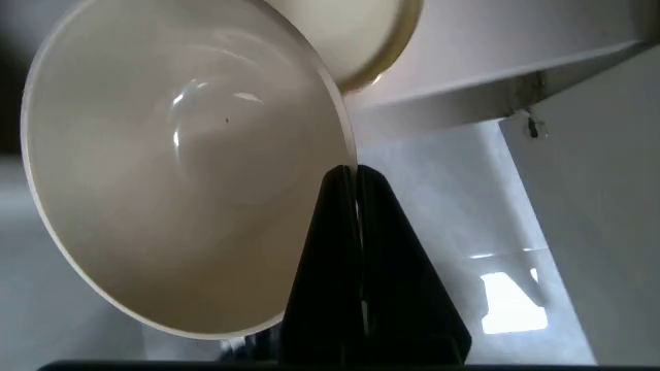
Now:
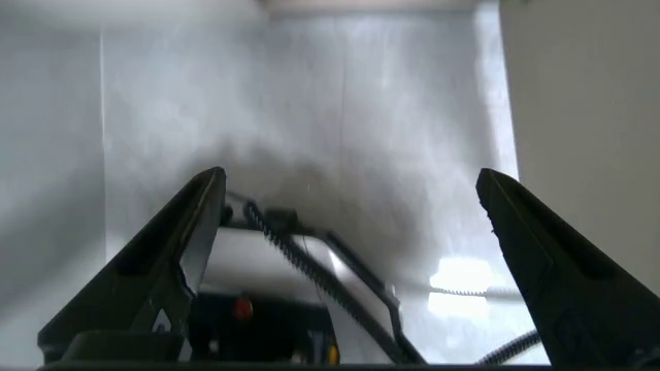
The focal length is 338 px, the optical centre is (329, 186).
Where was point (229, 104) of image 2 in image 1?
hidden
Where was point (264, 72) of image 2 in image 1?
hidden
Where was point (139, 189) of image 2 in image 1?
hidden
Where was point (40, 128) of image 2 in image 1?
[84, 302]
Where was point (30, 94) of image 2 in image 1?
[69, 274]
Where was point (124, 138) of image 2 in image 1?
hidden
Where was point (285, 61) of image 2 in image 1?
hidden
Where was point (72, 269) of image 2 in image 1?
out of view
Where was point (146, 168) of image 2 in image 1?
hidden
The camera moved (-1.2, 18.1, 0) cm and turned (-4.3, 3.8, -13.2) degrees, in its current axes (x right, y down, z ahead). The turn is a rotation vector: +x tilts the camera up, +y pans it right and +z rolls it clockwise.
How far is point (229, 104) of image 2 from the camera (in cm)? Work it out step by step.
In image 1: hidden, so can't triangulate
Estimated depth ≈ 71.2 cm
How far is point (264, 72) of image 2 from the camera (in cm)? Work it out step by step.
In image 1: hidden, so can't triangulate
Estimated depth ≈ 69.2 cm
